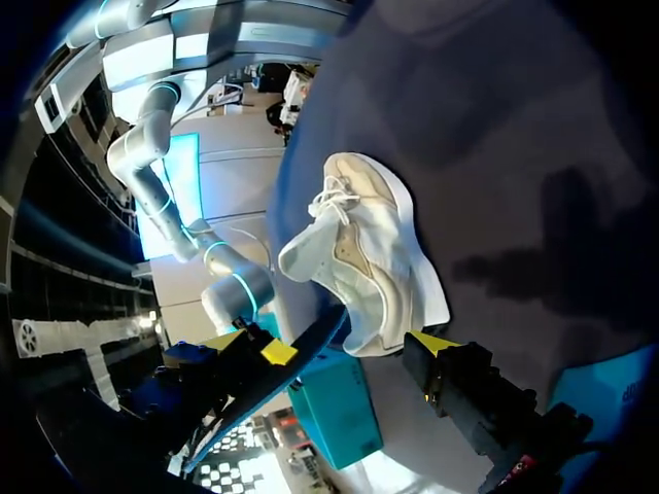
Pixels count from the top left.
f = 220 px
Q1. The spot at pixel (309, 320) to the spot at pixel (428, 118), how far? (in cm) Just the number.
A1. 68.0

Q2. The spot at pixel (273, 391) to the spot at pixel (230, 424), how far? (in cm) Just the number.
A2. 5.3

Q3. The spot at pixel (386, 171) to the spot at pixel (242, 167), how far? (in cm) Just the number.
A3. 248.6

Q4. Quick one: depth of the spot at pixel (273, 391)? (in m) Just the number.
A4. 0.161

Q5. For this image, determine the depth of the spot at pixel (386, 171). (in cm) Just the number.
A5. 26.1

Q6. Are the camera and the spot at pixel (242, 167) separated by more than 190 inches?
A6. no

